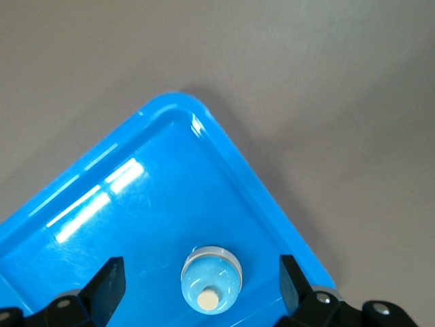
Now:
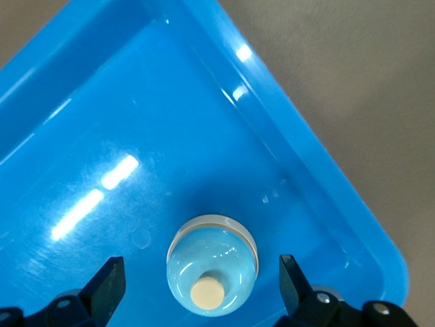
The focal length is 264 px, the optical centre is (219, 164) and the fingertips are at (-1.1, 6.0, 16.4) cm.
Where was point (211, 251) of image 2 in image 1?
[211, 272]
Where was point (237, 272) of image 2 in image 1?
[227, 286]
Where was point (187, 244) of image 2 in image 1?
[196, 267]
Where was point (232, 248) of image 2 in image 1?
[224, 270]
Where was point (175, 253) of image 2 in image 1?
[187, 273]
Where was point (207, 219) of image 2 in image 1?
[209, 250]
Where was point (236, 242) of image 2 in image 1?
[227, 266]
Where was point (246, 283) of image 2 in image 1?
[233, 293]
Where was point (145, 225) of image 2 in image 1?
[166, 252]
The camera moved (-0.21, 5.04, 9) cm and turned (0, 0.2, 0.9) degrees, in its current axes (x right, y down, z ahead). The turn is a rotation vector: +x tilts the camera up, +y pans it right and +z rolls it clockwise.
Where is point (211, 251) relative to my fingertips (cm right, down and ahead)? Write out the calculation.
In image 1: (211, 272)
Lens distortion: small
With the camera's turn undone = (211, 272) rotated by (0, -0.2, -0.9) degrees = (212, 272)
Shift in y = 272 - 251 = 21 px
Pixels from centre = 272 - 164 = 108 px
Depth = (focal length * move down - pixels from centre * move ahead) / shift = (264 * 5.04 - 108 * 9) / 21 = (1330.56 - 972) / 21 = 358.56 / 21 = 17.1 cm
Right of the camera = (x - centre x) * depth / focal length = (211 - 219) * 17.1 / 264 = -0.5 cm
Down from the camera = (y - centre y) * depth / focal length = (251 - 164) * 17.1 / 264 = 5.6 cm
Offset = (right, down, depth) - fingertips = (-0.5, 5.6, 17.1) - (-1.1, 6.0, 16.4) = (0.6, -0.4, 0.7) cm
Is that point where the fingertips would close? maybe
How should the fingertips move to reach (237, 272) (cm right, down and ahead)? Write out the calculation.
In image 1: (227, 286)
Lens distortion: small
With the camera's turn undone = (227, 286) rotated by (0, -0.2, -0.9) degrees = (228, 286)
Shift in y = 286 - 272 = 14 px
Pixels from centre = 286 - 164 = 122 px
Depth = (focal length * move down - pixels from centre * move ahead) / shift = (264 * 5.04 - 122 * 9) / 14 = (1330.56 - 1098) / 14 = 232.56 / 14 = 16.6 cm
Right of the camera = (x - centre x) * depth / focal length = (237 - 219) * 16.6 / 264 = 1.1 cm
Down from the camera = (y - centre y) * depth / focal length = (272 - 164) * 16.6 / 264 = 6.8 cm
Offset = (right, down, depth) - fingertips = (1.1, 6.8, 16.6) - (-1.1, 6.0, 16.4) = (2.2, 0.8, 0.2) cm
Is that point where the fingertips would close? maybe
